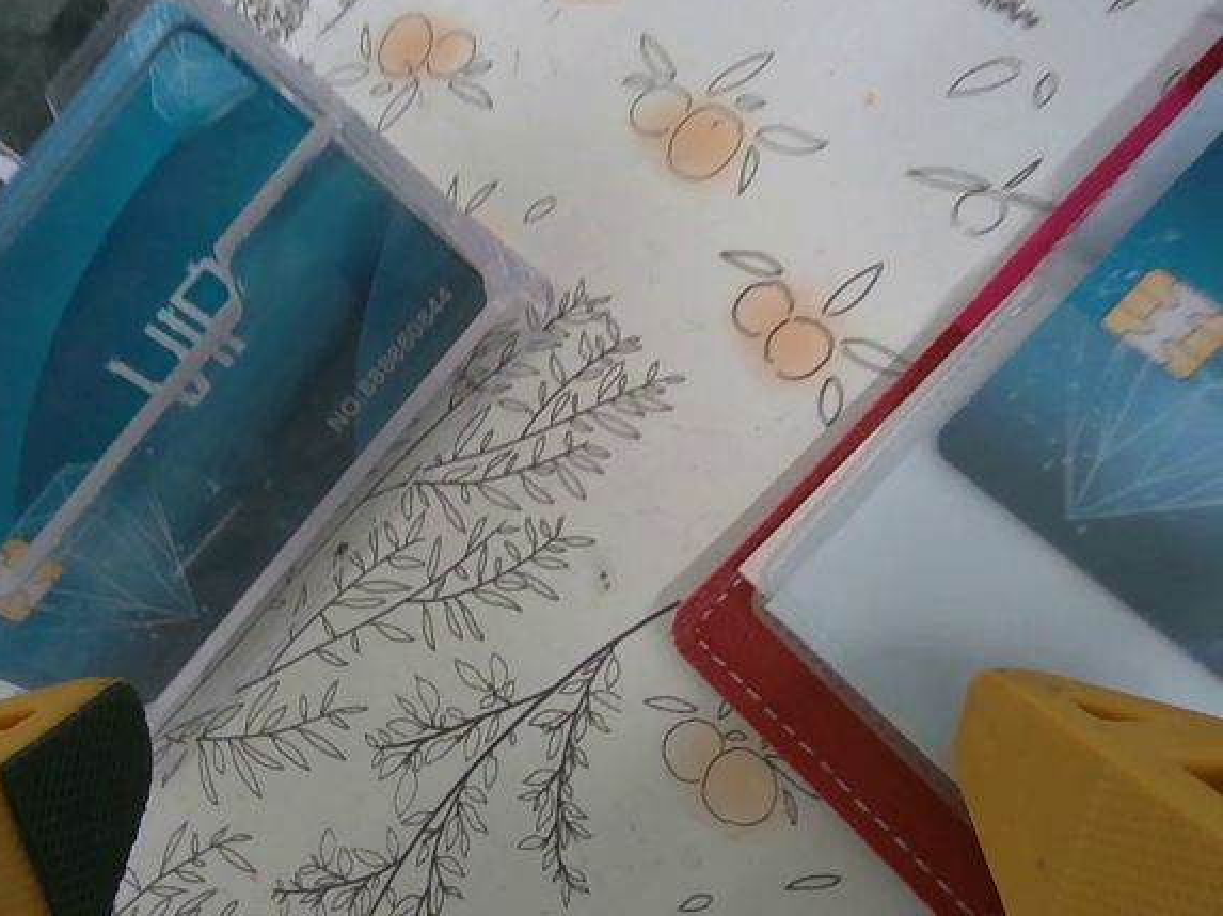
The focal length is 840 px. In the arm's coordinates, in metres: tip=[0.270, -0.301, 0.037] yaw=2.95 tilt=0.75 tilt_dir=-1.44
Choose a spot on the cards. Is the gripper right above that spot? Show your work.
Cards: at (137, 383)
Going straight down, the gripper lands at: (608, 695)
Offset right in the image ≈ -0.055 m
Offset up in the image ≈ 0.042 m
Image right, in the arm's axes = (cos(yaw), sin(yaw)) = (cos(2.95), sin(2.95)) = (-0.982, 0.190)
Image up, in the arm's axes = (-sin(yaw), cos(yaw)) = (-0.190, -0.982)
Move = offset right × image right + offset up × image up = -0.055 × (-0.982, 0.190) + 0.042 × (-0.190, -0.982) = (0.046, -0.052) m
New position = tip + move = (0.270, -0.301) + (0.046, -0.052) = (0.316, -0.353) m
Length of the move = √(0.046² + (-0.052)²) = 0.069 m
Lined up (within 0.02 m)? 0.069 ≥ 0.02, so no
